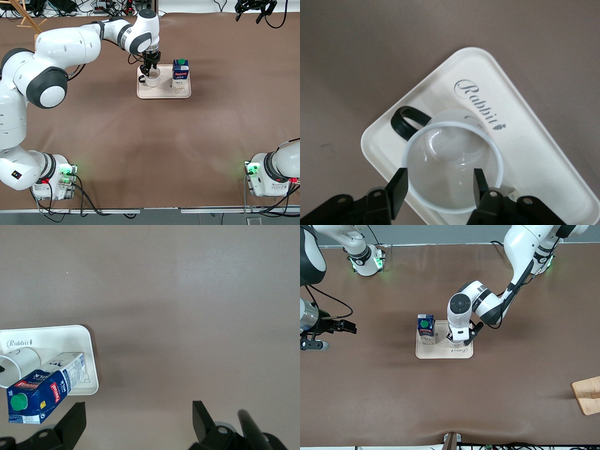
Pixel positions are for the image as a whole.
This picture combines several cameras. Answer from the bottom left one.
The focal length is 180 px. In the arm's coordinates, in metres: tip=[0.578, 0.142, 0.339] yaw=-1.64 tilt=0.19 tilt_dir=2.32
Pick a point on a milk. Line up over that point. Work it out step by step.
Milk: at (44, 389)
Going straight down, the gripper lands at: (162, 329)
Error right in the picture ~ -0.229 m
Error up in the picture ~ -0.092 m
Picture right, in the arm's axes = (cos(yaw), sin(yaw)) = (cos(-1.64), sin(-1.64)) = (-0.069, -0.998)
Picture up, in the arm's axes = (-sin(yaw), cos(yaw)) = (0.998, -0.069)
Move = error right * picture right + error up * picture up = -0.229 * (-0.069, -0.998) + (-0.092) * (0.998, -0.069) = (-0.076, 0.235) m
New position = tip + move = (0.578, 0.142) + (-0.076, 0.235) = (0.502, 0.377) m
Distance to move = sqrt((-0.076)**2 + 0.235**2) = 0.247 m
Lined up to begin with (within 0.02 m)? 0.247 >= 0.02, so no
